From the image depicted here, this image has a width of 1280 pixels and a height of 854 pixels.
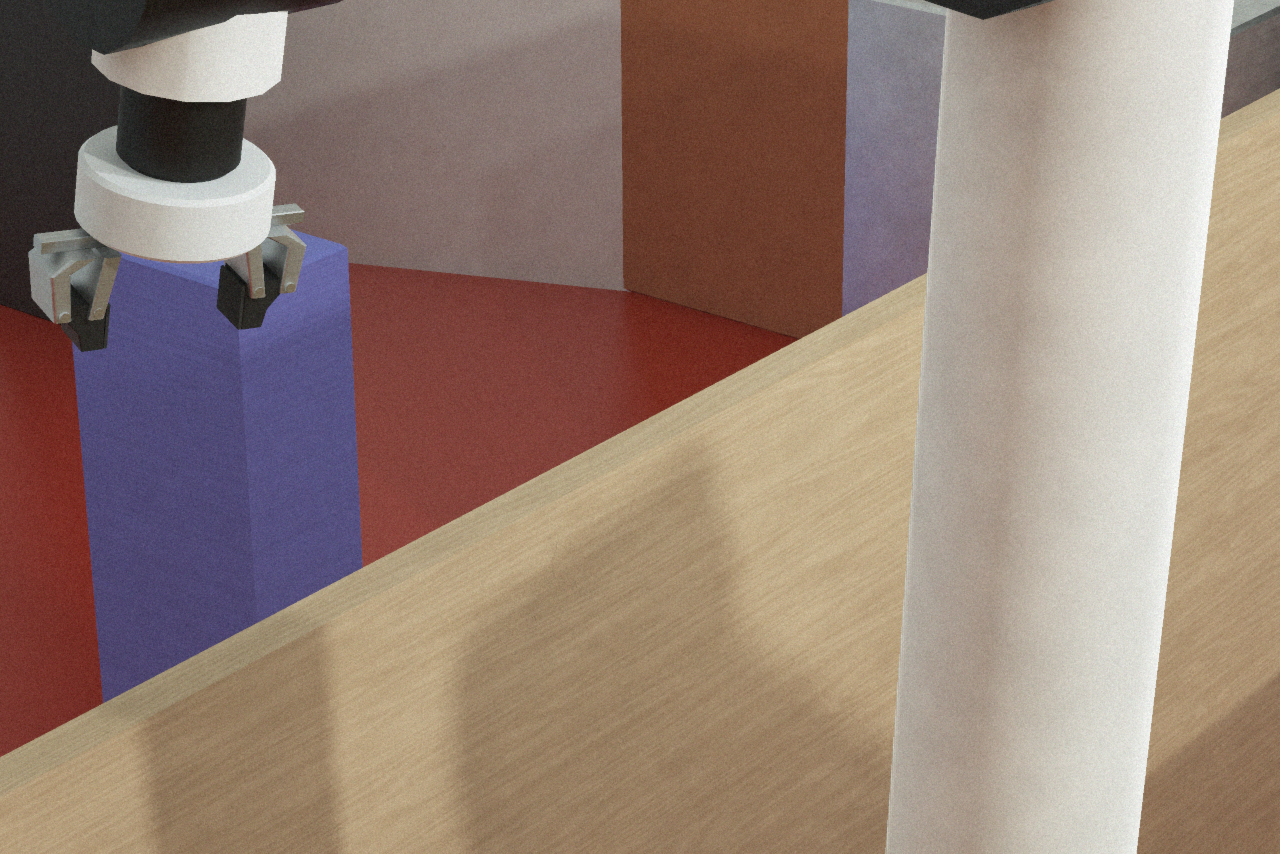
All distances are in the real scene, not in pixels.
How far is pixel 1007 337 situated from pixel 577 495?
1.328 feet

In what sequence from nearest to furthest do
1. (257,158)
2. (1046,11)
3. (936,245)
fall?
(1046,11), (936,245), (257,158)

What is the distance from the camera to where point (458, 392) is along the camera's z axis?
3834 mm

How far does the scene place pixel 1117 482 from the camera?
35.88 inches

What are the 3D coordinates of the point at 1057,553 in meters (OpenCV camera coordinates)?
(0.120, 0.036, 0.918)

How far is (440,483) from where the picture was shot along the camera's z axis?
359.9cm

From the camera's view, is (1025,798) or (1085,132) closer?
(1085,132)

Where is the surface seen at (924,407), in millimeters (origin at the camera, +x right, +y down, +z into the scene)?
(83, -6, 931)

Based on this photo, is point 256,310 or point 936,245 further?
point 256,310

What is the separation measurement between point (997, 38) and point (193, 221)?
0.521 metres

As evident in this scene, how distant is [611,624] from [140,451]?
1417 millimetres

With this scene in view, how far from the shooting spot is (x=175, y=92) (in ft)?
4.182

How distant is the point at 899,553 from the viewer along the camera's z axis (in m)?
1.490

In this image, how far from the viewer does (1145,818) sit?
1783 millimetres

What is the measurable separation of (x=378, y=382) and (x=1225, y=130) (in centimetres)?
228.4

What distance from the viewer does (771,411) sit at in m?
1.372

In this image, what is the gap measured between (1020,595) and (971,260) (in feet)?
0.338

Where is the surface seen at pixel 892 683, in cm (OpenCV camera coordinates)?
(12.0, 12.2, 151.6)

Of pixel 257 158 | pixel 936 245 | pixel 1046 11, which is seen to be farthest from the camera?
pixel 257 158

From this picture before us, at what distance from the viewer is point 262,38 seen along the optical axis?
4.201 ft

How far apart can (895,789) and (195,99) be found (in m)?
0.455

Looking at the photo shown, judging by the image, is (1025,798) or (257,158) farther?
(257,158)

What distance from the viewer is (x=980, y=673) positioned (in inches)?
37.08
